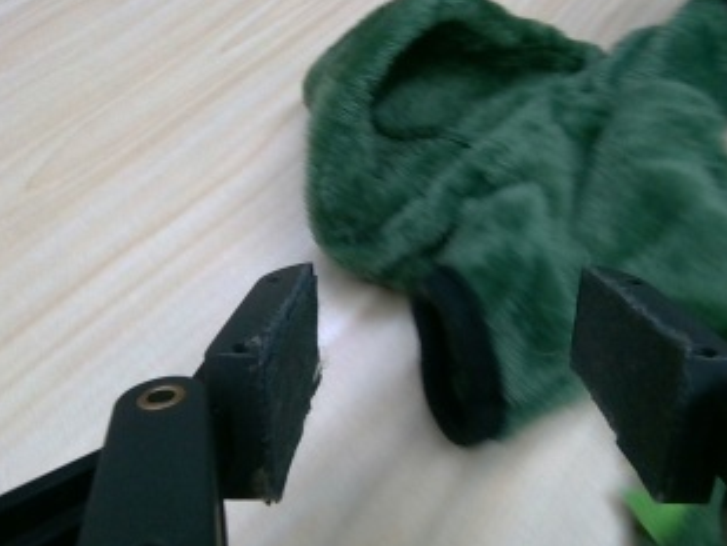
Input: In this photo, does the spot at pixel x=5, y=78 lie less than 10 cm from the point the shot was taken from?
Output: nope
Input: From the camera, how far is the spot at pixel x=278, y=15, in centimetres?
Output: 25.2 cm
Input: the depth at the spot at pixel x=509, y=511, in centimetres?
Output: 14.8 cm
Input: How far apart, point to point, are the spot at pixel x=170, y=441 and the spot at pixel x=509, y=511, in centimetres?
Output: 11.9 cm
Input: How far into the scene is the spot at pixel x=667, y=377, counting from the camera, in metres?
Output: 0.070 m
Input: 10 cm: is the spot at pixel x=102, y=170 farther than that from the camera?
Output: yep
